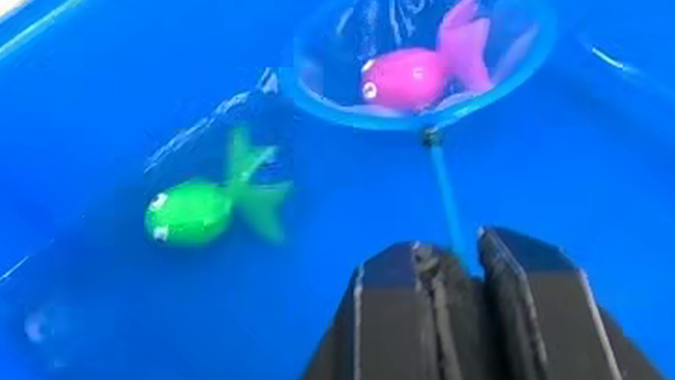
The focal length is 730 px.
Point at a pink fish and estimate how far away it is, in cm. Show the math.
Location: (402, 81)
Edges: (382, 106), (486, 37)
Span in pixels = √((486 − 382)² + (106 − 37)²) = 125 px
Real span ≈ 3.4 cm
Distance = focal length × real span / span in pixels = 730 × 3.4 / 125 = 19.9 cm
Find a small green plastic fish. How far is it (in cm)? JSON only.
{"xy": [191, 212], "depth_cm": 19.3}
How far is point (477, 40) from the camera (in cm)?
19.2
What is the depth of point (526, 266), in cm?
7.6
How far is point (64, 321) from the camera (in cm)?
18.9
